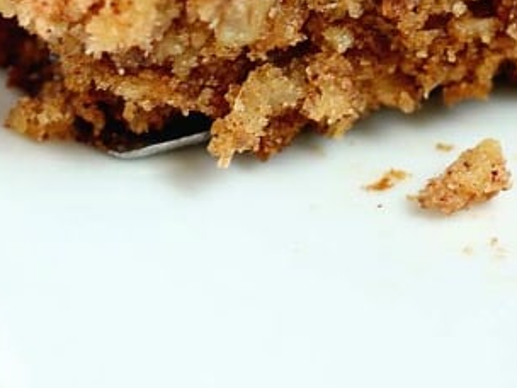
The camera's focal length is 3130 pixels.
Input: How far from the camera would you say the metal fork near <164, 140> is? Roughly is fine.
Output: Approx. 31 centimetres
